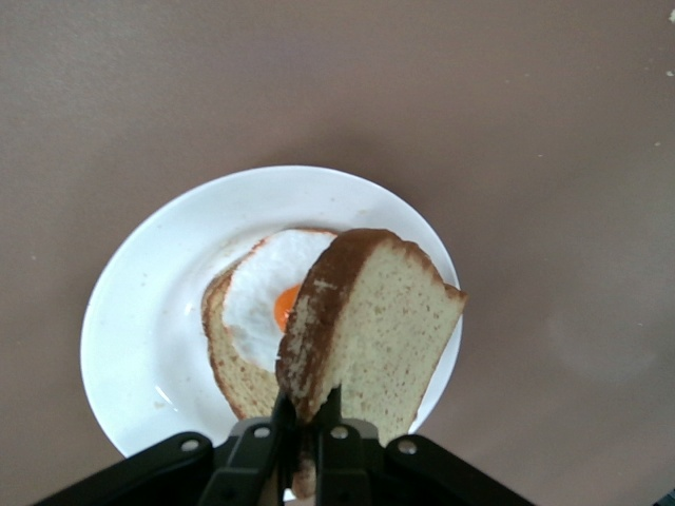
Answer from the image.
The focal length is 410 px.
The distance between the lens and the narrower bread slice @ (237, 364) is 10 in.
Between the narrower bread slice @ (237, 364) and the fried egg @ (270, 295), the distance is 2 in.
The direct distance between point (461, 378) and the white plate @ (137, 337) works out to 10 in.
Comparing how far the white plate @ (137, 337) and point (401, 157) are from the camera, the nearer is the white plate @ (137, 337).
Point (537, 415) appears at a camera distance of 15 in.
From the look of it, point (552, 335) is 14 in from the camera.
